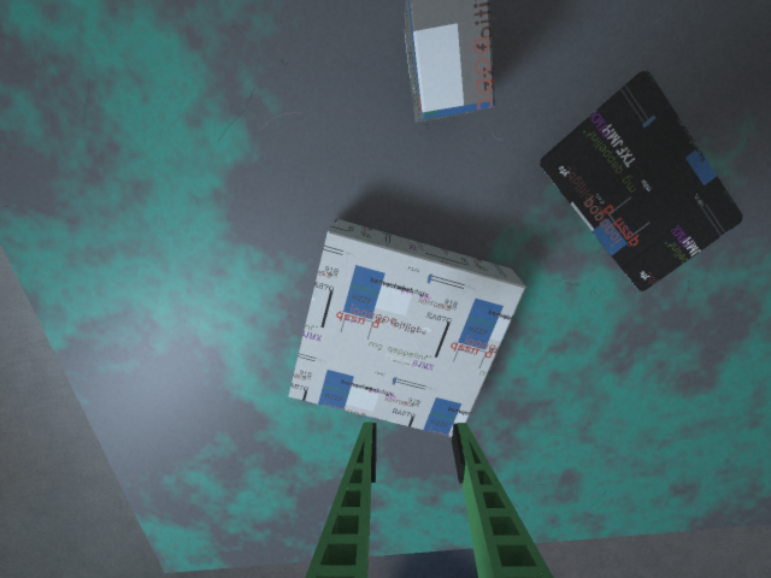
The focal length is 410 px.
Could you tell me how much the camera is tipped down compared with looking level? 69 deg
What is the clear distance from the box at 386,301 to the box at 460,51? 5.0 cm
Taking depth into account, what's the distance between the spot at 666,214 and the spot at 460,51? 13.3 cm
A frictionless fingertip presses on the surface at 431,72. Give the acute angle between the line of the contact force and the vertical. 0 deg
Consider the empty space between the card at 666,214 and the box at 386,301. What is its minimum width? 3.9 cm
